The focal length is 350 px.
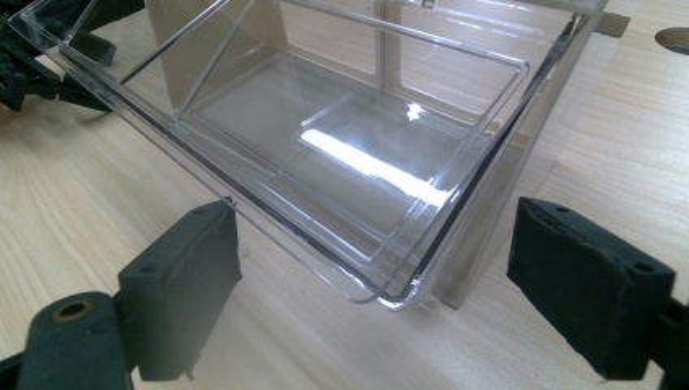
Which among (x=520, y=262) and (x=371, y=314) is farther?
(x=371, y=314)

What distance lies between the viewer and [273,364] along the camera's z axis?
165mm

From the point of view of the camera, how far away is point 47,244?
22.7 cm

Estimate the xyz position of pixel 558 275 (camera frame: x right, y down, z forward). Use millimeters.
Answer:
(50, 19, 81)

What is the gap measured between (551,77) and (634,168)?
166mm

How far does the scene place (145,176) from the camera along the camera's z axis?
25.9 cm

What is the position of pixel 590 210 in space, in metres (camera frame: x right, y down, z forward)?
(0.141, 0.009, 0.201)

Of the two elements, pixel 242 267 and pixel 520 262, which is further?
pixel 242 267

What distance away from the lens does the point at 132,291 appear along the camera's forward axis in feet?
0.209

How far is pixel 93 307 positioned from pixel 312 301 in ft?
0.429

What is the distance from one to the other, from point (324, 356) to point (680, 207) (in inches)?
8.29

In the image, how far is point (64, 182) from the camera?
0.264m

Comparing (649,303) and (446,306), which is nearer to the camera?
(649,303)

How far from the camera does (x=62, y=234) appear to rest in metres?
0.231

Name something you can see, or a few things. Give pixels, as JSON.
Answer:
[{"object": "empty drawer", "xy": [342, 153]}]

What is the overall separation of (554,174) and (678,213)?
0.063 meters

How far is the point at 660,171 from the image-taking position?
0.212 metres

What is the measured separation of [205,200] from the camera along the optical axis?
239 millimetres
